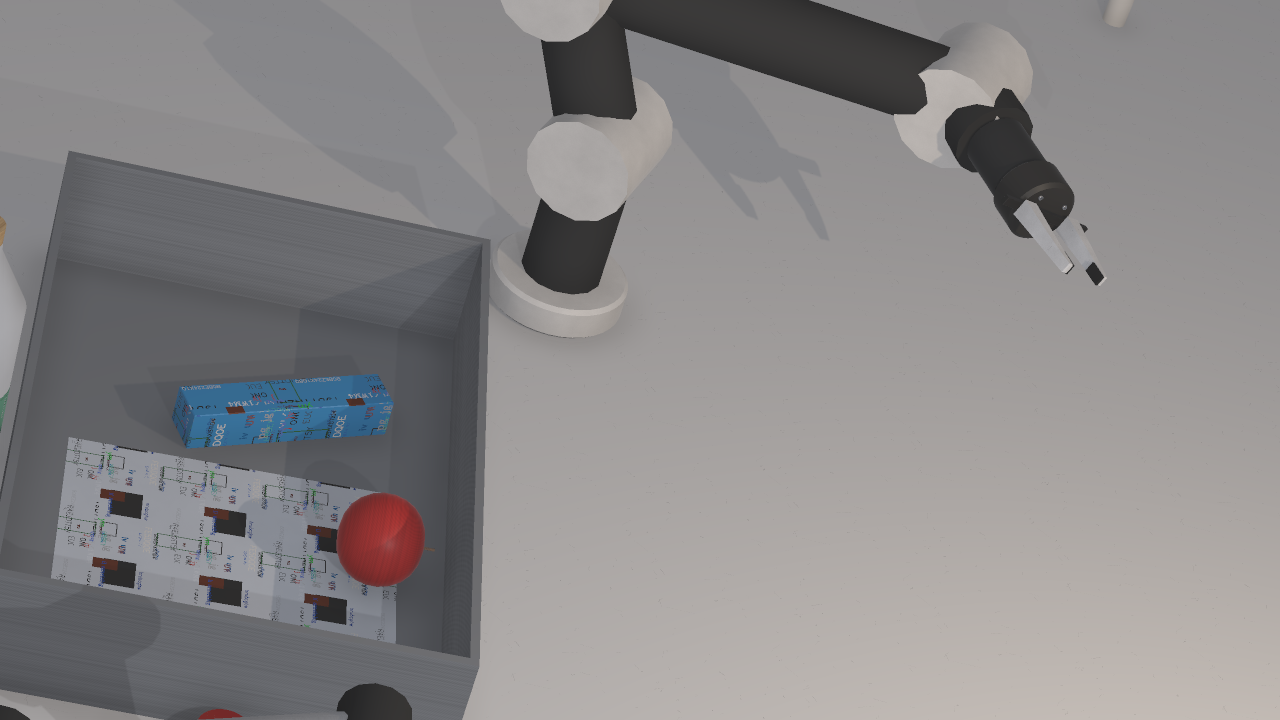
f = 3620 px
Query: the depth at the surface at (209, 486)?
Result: 319 centimetres.
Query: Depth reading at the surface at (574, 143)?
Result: 340 centimetres.
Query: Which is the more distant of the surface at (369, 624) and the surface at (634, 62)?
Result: The surface at (634, 62).
